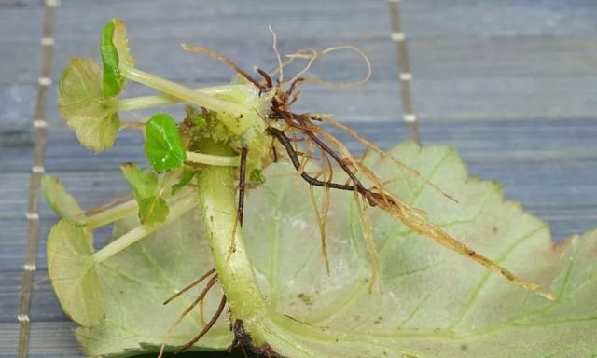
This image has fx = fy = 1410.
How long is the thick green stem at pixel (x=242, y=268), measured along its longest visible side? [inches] about 1.0 inches
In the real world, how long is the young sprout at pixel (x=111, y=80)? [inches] about 1.0 inches
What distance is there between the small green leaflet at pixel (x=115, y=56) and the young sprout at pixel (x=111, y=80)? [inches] about 0.1 inches
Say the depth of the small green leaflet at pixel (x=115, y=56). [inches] about 6.5 inches
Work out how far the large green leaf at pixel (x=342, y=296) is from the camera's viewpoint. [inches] about 7.4 inches
